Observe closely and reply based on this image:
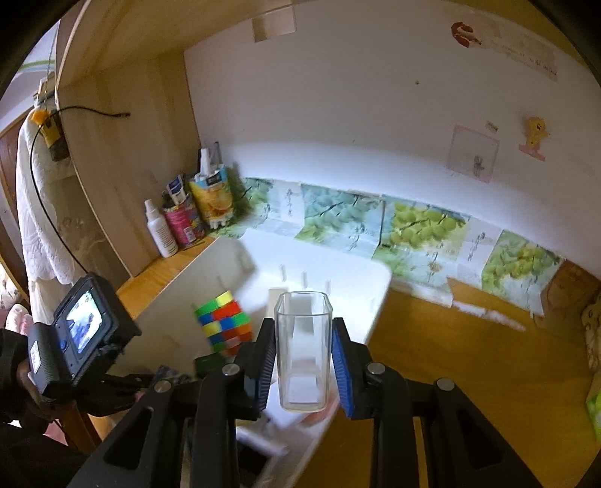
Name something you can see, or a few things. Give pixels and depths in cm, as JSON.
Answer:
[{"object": "white bottle", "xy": [160, 229], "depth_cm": 41.1}, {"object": "pink can", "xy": [184, 221], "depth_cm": 43.9}, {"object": "white storage bin", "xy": [210, 285], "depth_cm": 32.9}, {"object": "wooden side panel", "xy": [124, 169], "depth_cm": 32.1}, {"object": "juice carton", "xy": [212, 199], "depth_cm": 45.1}]

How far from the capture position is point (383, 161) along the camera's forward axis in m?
0.315

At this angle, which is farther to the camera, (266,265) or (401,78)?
(266,265)

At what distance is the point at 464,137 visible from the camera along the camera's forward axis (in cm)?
22.5

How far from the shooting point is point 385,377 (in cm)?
7.1

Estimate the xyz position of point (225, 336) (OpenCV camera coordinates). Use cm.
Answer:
(-9.1, 8.3, 24.8)

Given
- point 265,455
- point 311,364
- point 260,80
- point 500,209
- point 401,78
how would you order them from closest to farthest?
1. point 311,364
2. point 265,455
3. point 401,78
4. point 500,209
5. point 260,80

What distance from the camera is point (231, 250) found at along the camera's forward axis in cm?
35.1

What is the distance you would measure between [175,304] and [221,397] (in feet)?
0.859

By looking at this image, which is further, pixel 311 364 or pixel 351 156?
pixel 351 156

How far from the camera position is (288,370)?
11.0cm

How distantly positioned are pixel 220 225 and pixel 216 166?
0.141 metres

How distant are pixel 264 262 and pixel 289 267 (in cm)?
4.8

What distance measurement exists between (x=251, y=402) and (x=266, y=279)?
314 mm

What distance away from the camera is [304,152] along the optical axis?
371mm

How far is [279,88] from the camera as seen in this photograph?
30.4 centimetres

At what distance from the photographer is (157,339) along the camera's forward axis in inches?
9.97

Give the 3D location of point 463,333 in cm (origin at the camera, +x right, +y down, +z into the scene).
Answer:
(22.8, 9.9, 26.6)
